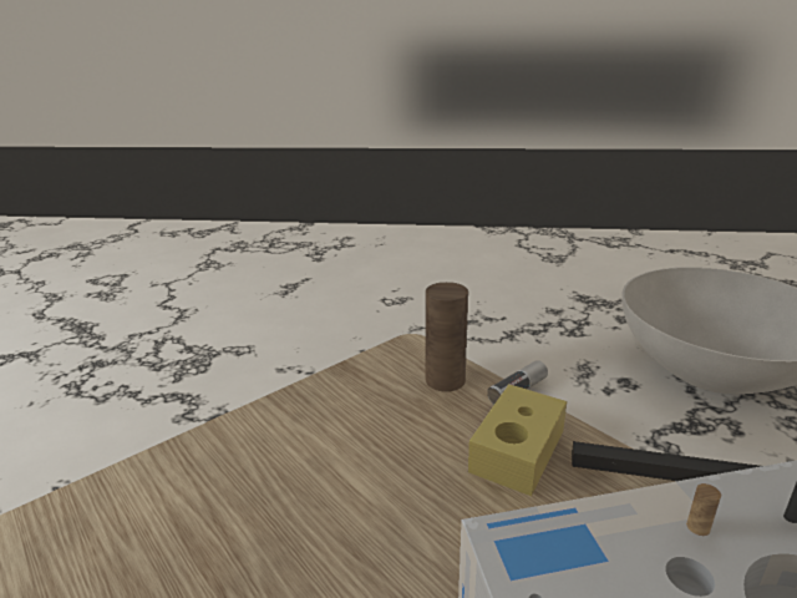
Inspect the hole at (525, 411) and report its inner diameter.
1 centimetre
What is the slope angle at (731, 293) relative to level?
63°
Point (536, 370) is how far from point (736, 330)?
17 centimetres
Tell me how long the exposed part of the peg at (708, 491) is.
2 centimetres
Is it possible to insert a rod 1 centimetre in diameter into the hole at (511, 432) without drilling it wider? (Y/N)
Y
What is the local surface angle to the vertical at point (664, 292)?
29°
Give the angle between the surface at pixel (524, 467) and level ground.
89°
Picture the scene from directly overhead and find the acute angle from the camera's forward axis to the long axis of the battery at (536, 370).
50°
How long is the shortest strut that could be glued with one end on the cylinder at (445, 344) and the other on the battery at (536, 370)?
2 centimetres
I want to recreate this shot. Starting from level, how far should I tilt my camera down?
26°
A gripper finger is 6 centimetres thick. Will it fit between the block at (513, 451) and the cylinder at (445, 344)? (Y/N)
N
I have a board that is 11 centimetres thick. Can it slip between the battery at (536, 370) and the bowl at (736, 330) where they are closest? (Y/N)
N
